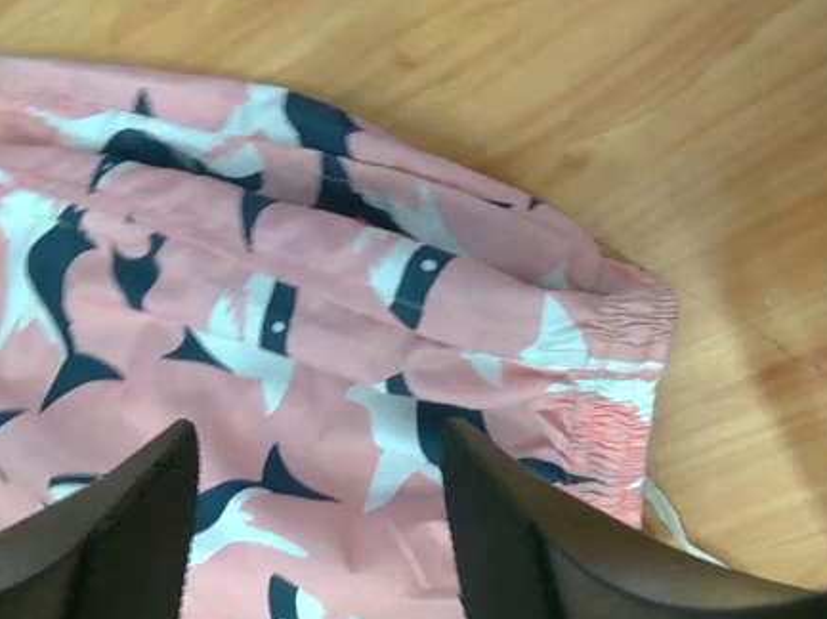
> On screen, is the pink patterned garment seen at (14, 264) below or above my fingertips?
Above.
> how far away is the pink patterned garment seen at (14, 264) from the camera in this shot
364 millimeters.
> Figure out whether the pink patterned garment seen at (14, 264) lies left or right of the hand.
Left.
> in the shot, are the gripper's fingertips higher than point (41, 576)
Yes.
